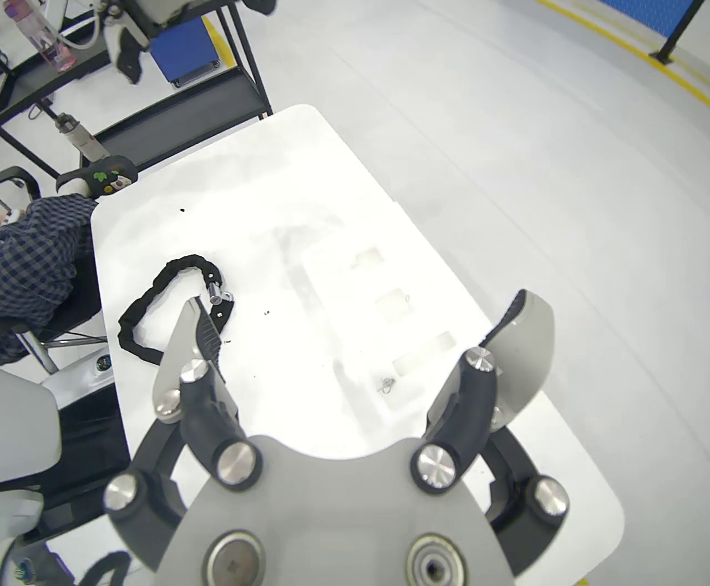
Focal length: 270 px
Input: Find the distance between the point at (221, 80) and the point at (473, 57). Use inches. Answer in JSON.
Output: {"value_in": 60.1}
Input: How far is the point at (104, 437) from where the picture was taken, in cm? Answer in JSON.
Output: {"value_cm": 65.8}
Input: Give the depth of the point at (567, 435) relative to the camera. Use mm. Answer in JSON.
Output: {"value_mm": 342}
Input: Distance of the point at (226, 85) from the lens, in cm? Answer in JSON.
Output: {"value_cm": 108.2}
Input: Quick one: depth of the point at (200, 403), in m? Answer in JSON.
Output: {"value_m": 0.075}
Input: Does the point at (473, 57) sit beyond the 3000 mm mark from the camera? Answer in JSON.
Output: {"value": false}
